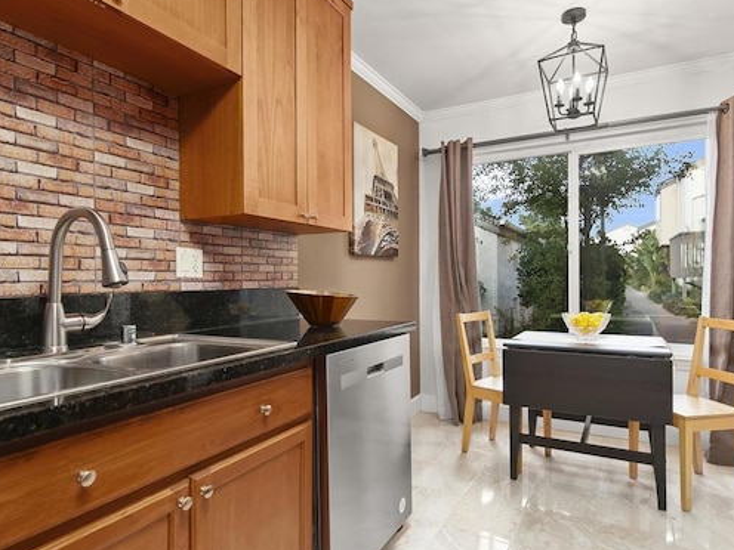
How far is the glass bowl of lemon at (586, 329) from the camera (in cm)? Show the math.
Edge pixels: (561, 317), (610, 317)
Real size ≈ 27.8 cm
Size in pixels = 610 − 561 = 49 px
Focal length ≈ 460 px
Depth = focal length × real size / size in pixels = 460 × 27.8 / 49 = 261.0 cm
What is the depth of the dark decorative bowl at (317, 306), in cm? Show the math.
Edge pixels: (286, 292), (357, 298)
Real size ≈ 30.0 cm
Size in pixels = √((357 − 286)² + (298 − 292)²) = 71 px
Depth = focal length × real size / size in pixels = 460 × 30.0 / 71 = 194.4 cm
